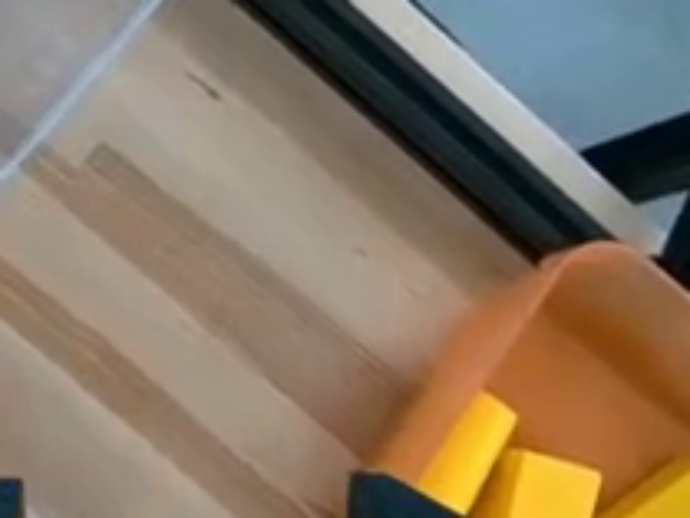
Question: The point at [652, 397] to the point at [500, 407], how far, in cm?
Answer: 7.6 cm

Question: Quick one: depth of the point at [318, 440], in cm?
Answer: 38.9 cm

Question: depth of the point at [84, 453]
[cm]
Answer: 36.0 cm

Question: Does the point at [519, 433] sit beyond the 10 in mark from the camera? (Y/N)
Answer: Y

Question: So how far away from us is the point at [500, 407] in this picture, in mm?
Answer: 382 mm

